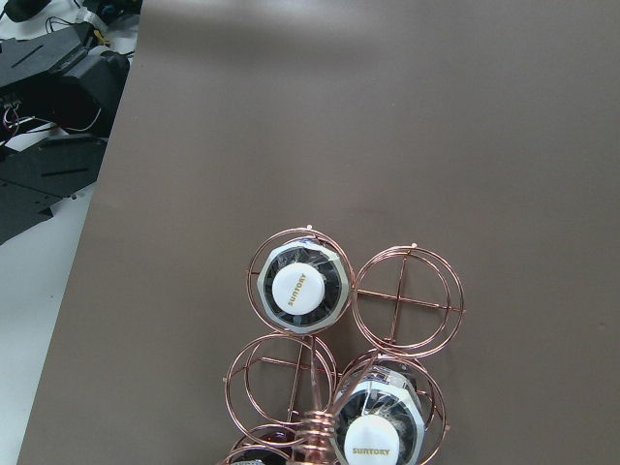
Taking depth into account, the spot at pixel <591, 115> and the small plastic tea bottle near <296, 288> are 38.5 cm apart.
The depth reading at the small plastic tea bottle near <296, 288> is 27.5 cm.
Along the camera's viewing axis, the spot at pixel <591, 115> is 46.3 cm out.
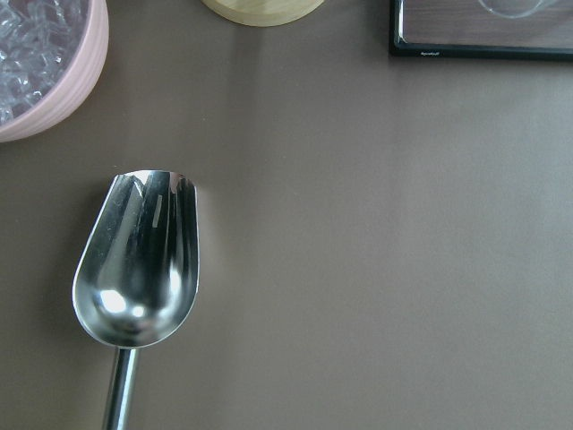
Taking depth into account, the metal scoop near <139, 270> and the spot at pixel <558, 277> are 36.8 cm apart.
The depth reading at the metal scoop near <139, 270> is 34.7 cm.
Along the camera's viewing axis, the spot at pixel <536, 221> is 37.2 cm out.
